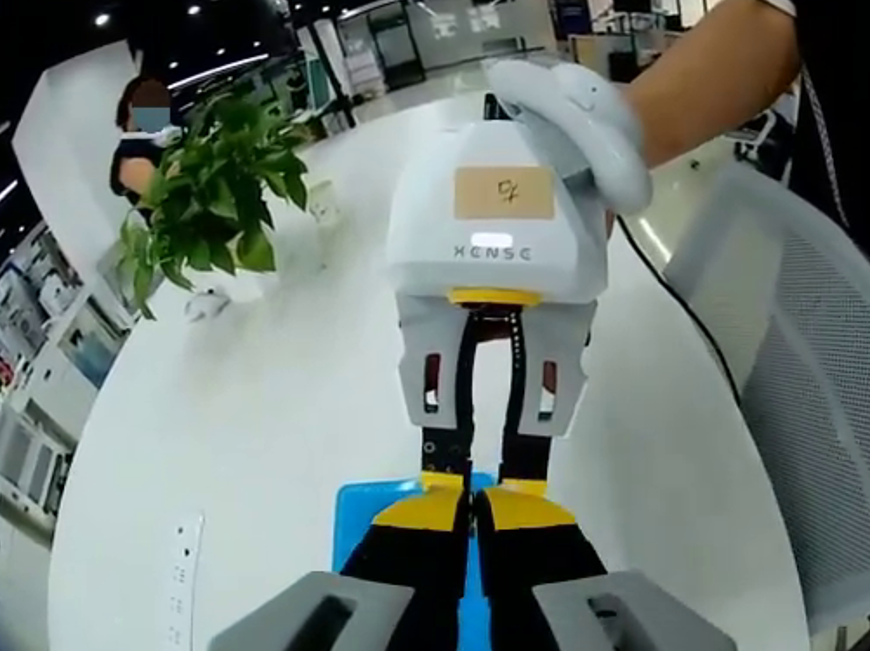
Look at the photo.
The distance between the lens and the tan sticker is 3.5 inches.
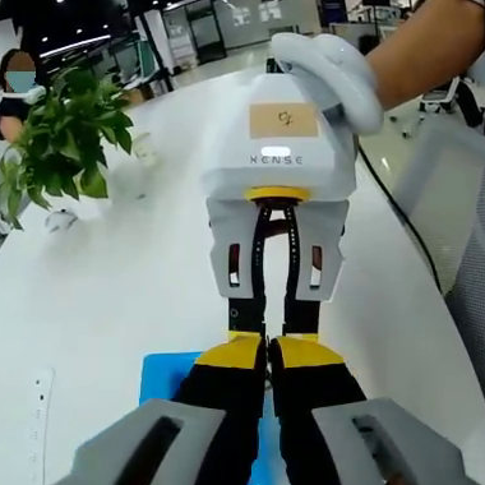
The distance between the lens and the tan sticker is 3.8 inches.
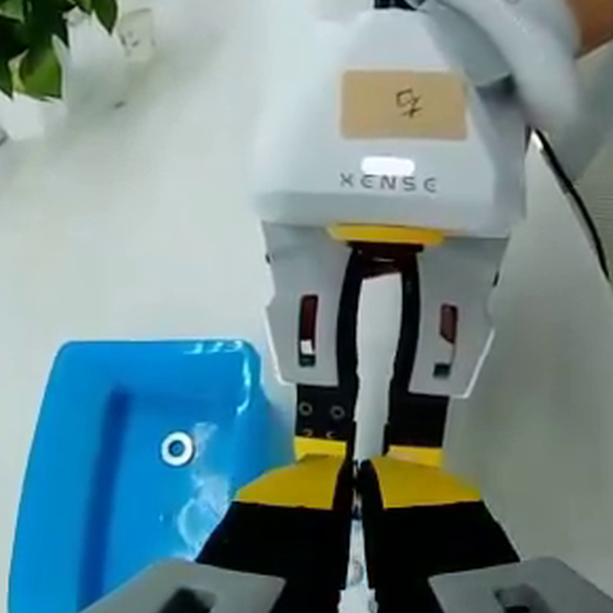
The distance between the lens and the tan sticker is 3.5 inches.
